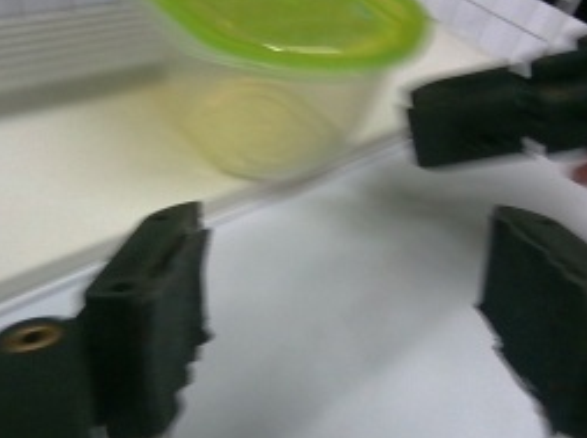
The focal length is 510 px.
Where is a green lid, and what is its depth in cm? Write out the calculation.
Pixel: (284, 8)
Edges: (158, 9), (421, 9)
Apparent span = 421 - 158 = 263 px
Real span: about 9.9 cm
Distance from the camera = focal length * real span / apparent span = 510 * 9.9 / 263 = 19.2 cm
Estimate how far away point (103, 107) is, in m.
0.22
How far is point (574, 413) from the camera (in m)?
0.08
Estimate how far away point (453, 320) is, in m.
0.19
